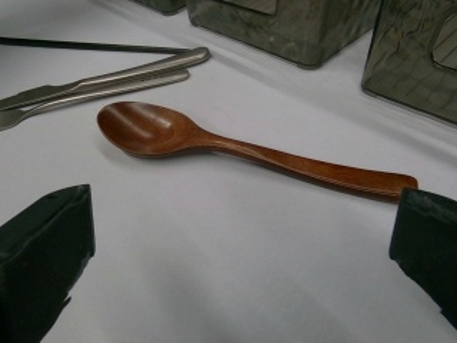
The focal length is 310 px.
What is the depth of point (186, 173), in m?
0.17
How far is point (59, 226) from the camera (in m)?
0.07
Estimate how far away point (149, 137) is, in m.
0.18
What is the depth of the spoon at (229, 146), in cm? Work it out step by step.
Real span ≈ 17.6 cm
Edges: (98, 120), (416, 184)
Span in the image = √((416 - 98)² + (184 - 120)²) = 324 px
Distance = focal length · real span / span in the image = 310 · 17.6 / 324 = 16.8 cm
